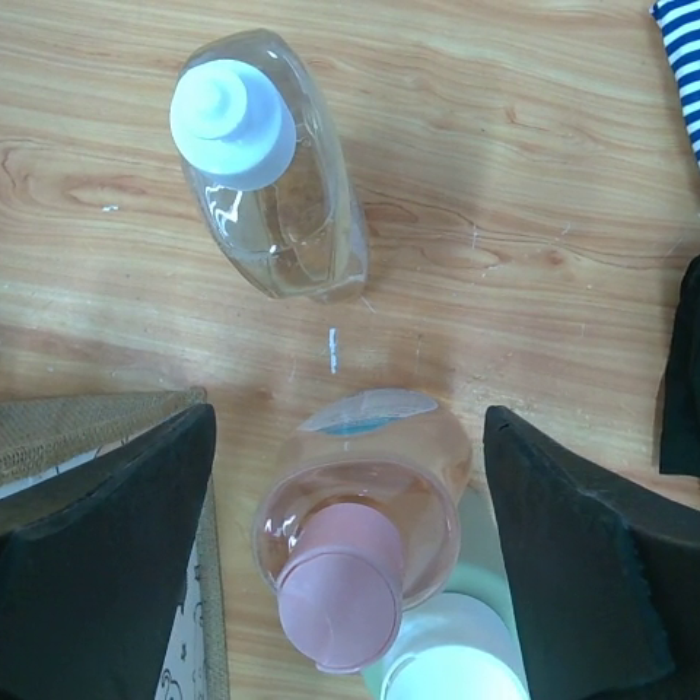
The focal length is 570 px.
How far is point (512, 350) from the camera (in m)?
0.32
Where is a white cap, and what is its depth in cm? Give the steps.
Pixel: (232, 123)
Opposite edges: (201, 65), (262, 187)
Size in the image = sqrt((262 - 201)^2 + (187 - 65)^2) = 136 px
Actual size: about 3.3 cm
Depth = focal length * actual size / size in the image = 570 * 3.3 / 136 = 13.8 cm
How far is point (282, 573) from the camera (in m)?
0.13
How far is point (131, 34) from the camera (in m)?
0.33
